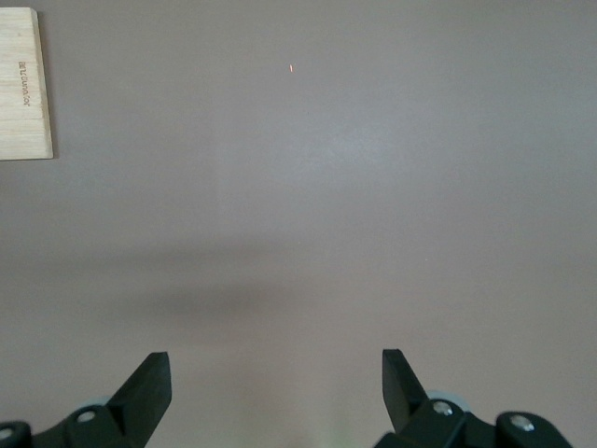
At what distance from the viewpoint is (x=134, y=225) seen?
0.643m

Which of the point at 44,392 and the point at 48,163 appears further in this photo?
the point at 44,392

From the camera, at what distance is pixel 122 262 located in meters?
0.650

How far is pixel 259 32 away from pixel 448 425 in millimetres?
648

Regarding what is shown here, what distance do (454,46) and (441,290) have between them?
435 mm

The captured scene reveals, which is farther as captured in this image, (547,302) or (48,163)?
(547,302)

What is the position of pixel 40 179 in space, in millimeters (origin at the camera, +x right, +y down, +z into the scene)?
(-458, -81, 629)

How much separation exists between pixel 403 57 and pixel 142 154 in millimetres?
484

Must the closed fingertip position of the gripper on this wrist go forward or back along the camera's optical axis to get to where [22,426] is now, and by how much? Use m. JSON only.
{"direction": "back", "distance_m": 0.066}

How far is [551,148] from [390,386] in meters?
0.684

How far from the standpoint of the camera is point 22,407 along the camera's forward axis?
678 mm

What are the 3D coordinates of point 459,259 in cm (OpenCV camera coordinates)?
(29.3, 6.4, 66.4)

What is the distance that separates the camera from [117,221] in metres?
0.641

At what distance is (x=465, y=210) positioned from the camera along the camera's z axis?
65.3 centimetres

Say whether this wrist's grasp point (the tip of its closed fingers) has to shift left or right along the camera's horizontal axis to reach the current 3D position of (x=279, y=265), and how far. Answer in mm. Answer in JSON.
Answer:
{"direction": "left", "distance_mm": 28}

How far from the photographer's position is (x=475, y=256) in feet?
2.177

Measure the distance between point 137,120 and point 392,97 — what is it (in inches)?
17.48

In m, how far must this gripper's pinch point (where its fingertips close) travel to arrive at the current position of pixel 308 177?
0.498

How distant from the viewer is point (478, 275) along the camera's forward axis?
2.192 feet

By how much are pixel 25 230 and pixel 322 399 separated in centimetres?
62.6

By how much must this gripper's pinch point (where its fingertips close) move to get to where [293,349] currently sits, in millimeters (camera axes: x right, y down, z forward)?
(-3, 173, 513)

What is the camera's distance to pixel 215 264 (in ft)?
2.148

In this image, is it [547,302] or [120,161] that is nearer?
[120,161]

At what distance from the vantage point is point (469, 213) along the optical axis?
2.146 ft

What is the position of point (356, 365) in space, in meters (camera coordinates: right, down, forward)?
(0.106, 0.266, 0.684)
